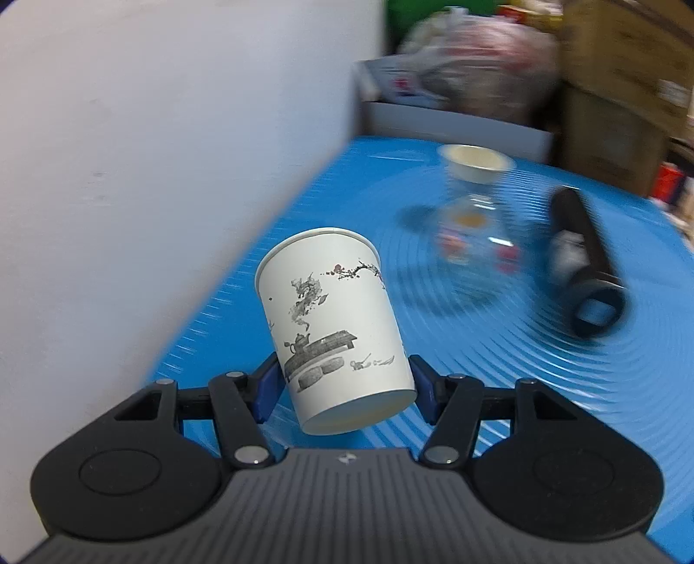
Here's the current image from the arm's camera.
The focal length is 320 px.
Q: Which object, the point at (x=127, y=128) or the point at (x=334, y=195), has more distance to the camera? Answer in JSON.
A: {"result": "point at (x=334, y=195)"}
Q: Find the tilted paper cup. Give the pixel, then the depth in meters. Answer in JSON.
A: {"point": [334, 321], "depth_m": 0.12}
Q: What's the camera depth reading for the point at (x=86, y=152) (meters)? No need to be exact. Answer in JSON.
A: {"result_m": 0.14}
